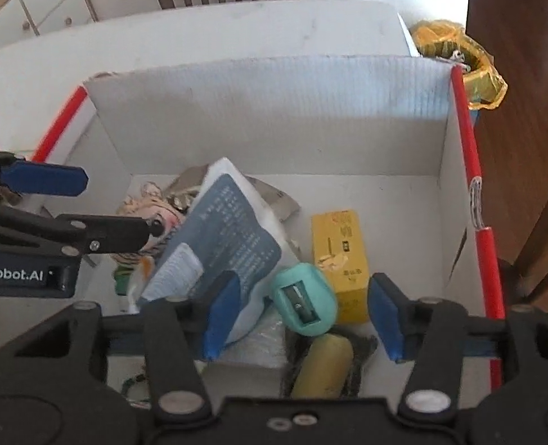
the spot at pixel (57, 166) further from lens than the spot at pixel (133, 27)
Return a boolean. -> false
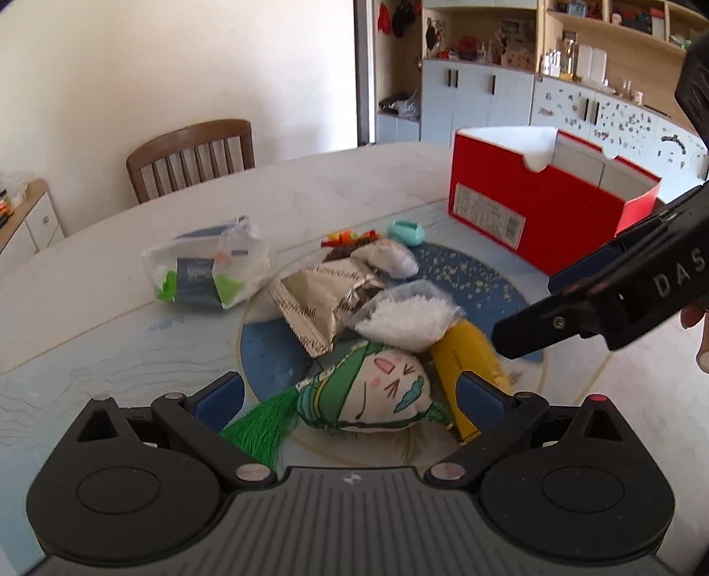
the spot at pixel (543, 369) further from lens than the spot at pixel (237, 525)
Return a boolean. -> true
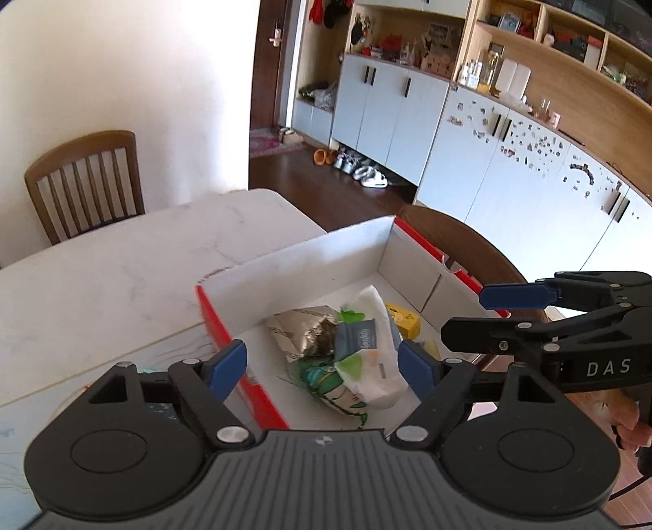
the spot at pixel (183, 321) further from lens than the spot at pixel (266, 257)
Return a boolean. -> true
